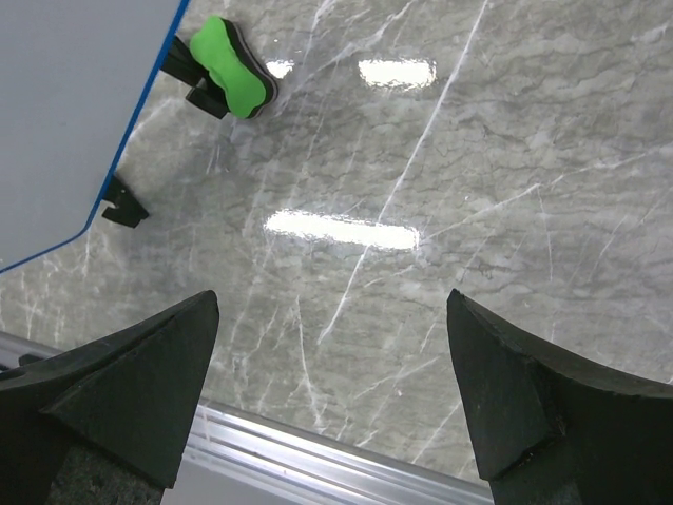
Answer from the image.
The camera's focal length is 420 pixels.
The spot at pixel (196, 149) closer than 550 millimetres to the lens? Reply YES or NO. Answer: YES
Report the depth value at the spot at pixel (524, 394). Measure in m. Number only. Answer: 0.083
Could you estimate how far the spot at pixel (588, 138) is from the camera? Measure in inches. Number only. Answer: 10.0
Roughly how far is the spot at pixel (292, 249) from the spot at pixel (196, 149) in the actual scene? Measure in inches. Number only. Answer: 4.8
